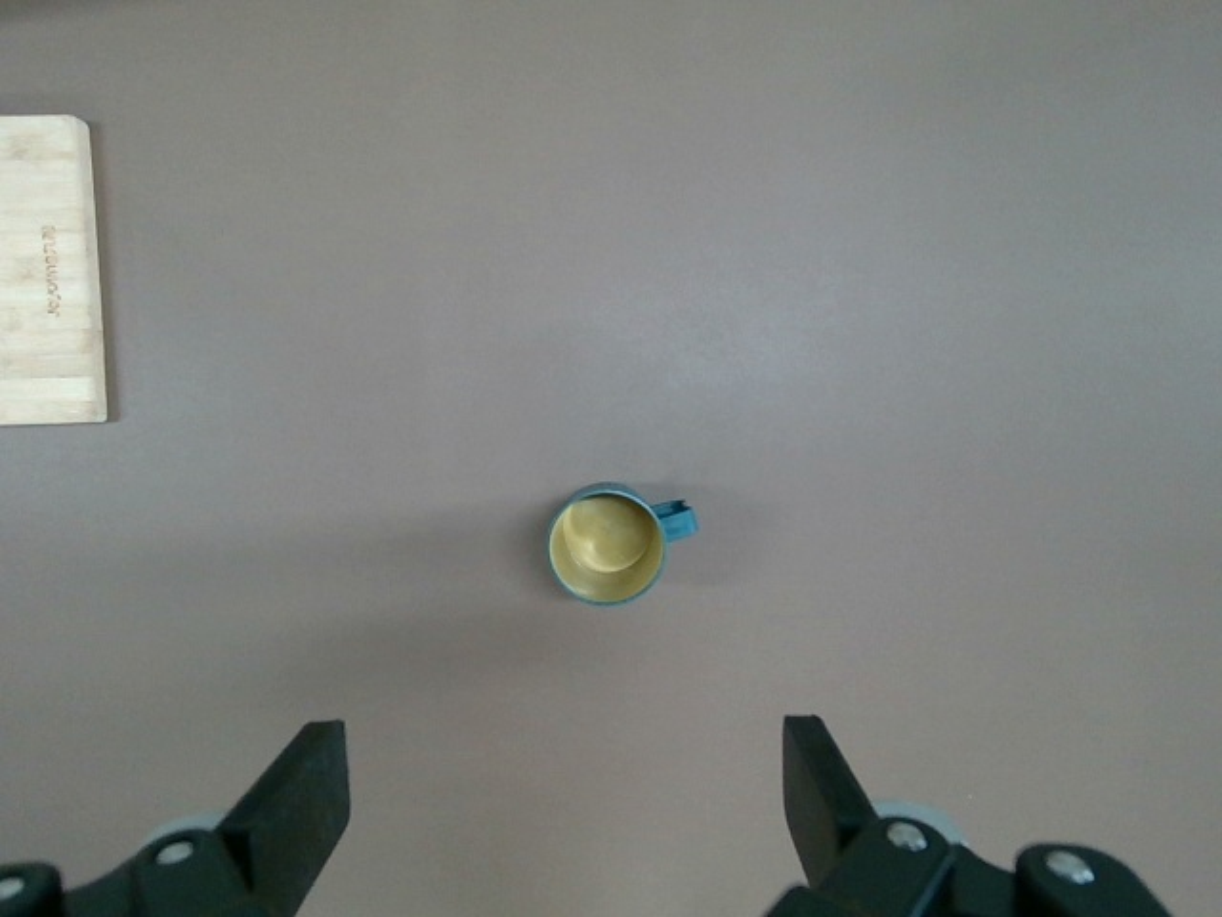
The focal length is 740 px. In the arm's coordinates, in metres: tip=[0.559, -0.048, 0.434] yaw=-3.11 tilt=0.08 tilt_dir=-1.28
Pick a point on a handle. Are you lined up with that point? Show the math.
Handle: at (676, 516)
Where the gripper would land: (608, 515)
Offset right in the image ~ 0.053 m
Offset up in the image ~ 0.000 m
Image right, in the arm's axes = (cos(yaw), sin(yaw)) = (cos(-3.11), sin(-3.11)) = (-1.000, -0.032)
Image up, in the arm's axes = (-sin(yaw), cos(yaw)) = (0.032, -1.000)
Move = offset right * image right + offset up * image up = 0.053 * (-1.000, -0.032) + 0.000 * (0.032, -1.000) = (-0.053, -0.002) m
New position = tip + move = (0.559, -0.048) + (-0.053, -0.002) = (0.506, -0.050) m
Distance to move = sqrt((-0.053)**2 + (-0.002)**2) = 0.053 m
Lined up (within 0.02 m)? 0.053 >= 0.02, so no
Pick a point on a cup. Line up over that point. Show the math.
Cup: at (608, 535)
Where the gripper would land: (608, 515)
Offset right in the image ~ -0.001 m
Offset up in the image ~ -0.016 m
Image right, in the arm's axes = (cos(yaw), sin(yaw)) = (cos(-3.11), sin(-3.11)) = (-1.000, -0.032)
Image up, in the arm's axes = (-sin(yaw), cos(yaw)) = (0.032, -1.000)
Move = offset right * image right + offset up * image up = -0.001 * (-1.000, -0.032) + (-0.016) * (0.032, -1.000) = (0.000, 0.016) m
New position = tip + move = (0.559, -0.048) + (0.000, 0.016) = (0.559, -0.032) m
Distance to move = sqrt(0.000**2 + 0.016**2) = 0.016 m
Lined up already (within 0.02 m)? 0.016 < 0.02, so yes
